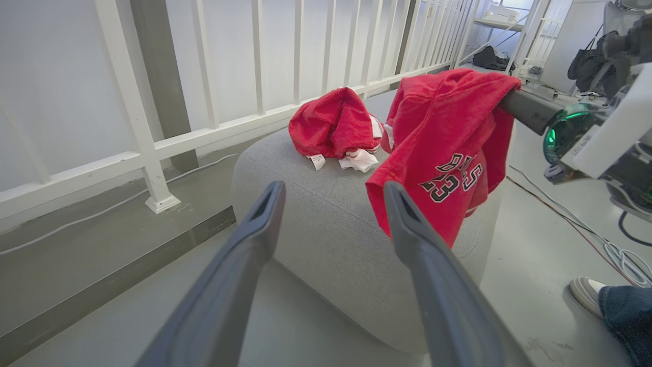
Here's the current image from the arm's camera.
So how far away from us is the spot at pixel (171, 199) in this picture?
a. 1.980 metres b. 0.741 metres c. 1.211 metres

b

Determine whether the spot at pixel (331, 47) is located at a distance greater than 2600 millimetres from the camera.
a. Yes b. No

b

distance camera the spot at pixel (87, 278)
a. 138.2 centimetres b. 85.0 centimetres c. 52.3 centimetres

c

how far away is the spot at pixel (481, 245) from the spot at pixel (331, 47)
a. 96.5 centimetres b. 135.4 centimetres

a

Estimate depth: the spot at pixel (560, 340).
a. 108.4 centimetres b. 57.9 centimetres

b

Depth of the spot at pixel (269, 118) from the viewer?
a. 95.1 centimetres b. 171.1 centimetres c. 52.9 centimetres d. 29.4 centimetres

a

